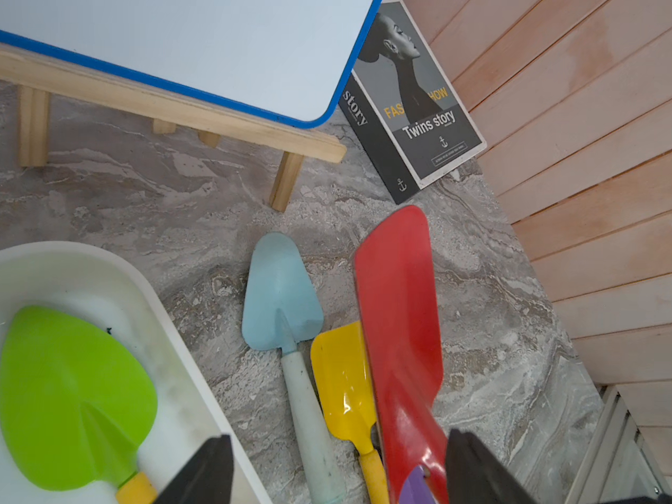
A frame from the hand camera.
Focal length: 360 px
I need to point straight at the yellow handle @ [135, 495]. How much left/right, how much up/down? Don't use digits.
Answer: one hundred eighteen millimetres left, one hundred twenty-five millimetres down
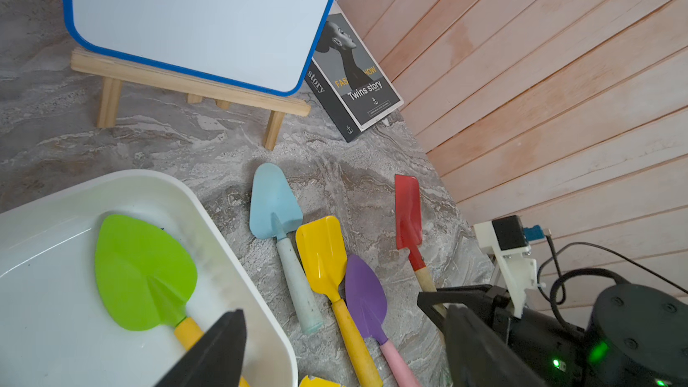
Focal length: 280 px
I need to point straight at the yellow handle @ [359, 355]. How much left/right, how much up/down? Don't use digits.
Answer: seventeen millimetres right, two hundred fifty-seven millimetres down
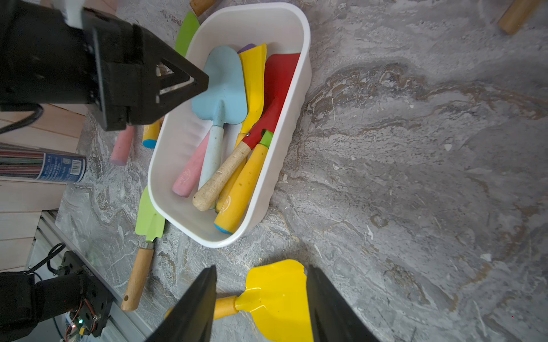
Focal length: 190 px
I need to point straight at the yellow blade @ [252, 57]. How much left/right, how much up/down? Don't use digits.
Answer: fifteen millimetres left, ninety-seven millimetres up
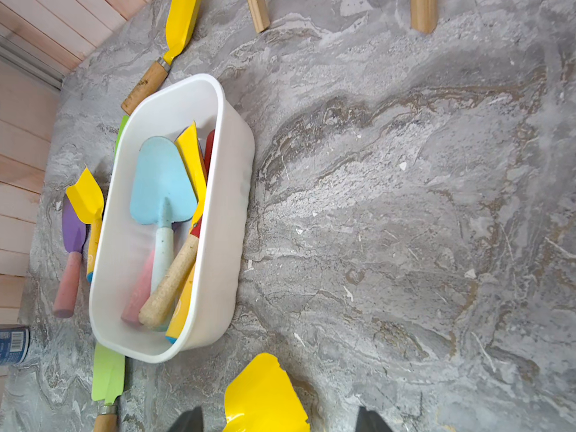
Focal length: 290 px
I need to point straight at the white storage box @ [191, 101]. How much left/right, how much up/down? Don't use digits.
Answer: ninety-three millimetres left, eighty-eight millimetres up
